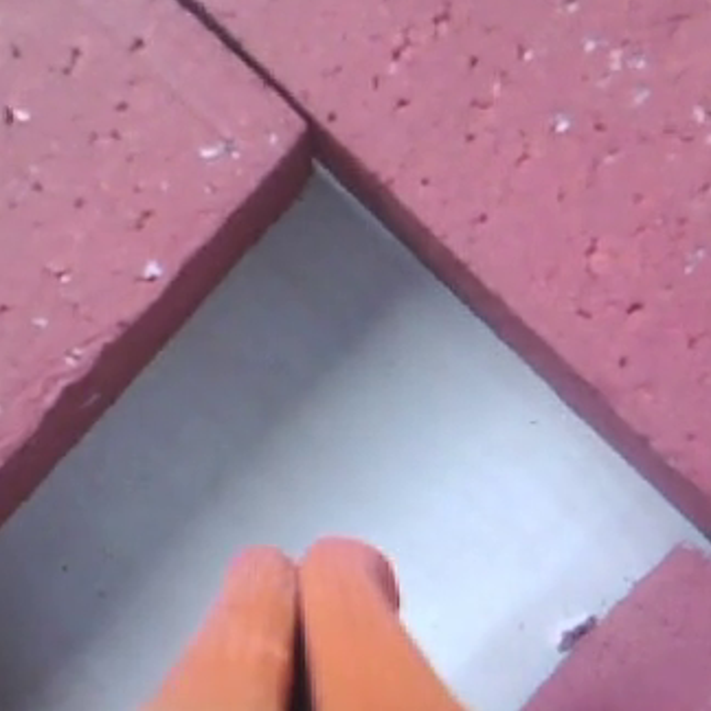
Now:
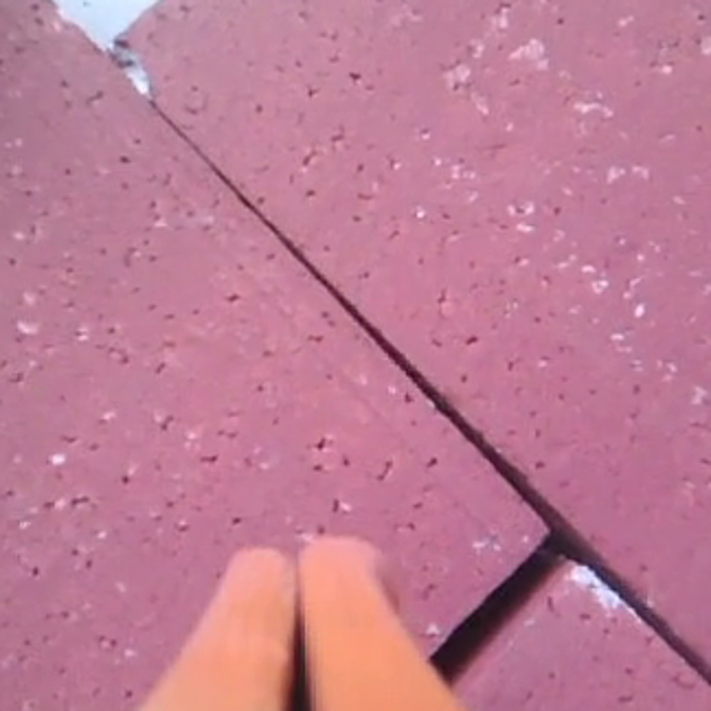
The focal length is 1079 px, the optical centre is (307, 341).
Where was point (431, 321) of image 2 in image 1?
[575, 282]
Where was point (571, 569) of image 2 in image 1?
out of view
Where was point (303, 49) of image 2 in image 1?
out of view
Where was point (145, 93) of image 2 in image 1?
out of view
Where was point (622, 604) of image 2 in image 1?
out of view
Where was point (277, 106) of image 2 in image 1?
out of view
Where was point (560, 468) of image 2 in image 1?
out of view
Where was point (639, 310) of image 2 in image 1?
out of view
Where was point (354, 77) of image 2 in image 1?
out of view
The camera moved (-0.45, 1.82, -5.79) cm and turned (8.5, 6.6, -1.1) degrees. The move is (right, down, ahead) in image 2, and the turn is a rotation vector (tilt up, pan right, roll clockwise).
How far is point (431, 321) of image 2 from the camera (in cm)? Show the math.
In image 1: (575, 282)
Lens distortion: small
Without the rotation = (575, 282) rotated by (-8.5, -6.6, 1.1) degrees = (446, 446)
Disparity in y = 446 - 321 = 125 px
Pixels from centre = 446 - 341 = 105 px
Depth = (focal length * move down - pixels from centre * move ahead) / disparity = (1079 * 1.82 - 105 * (-5.79)) / 125 = (1963.78 - (-607.95)) / 125 = 2571.73 / 125 = 20.6 cm
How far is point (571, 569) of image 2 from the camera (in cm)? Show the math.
In image 1: out of view, so can't triangulate
Depth: about 20.4 cm
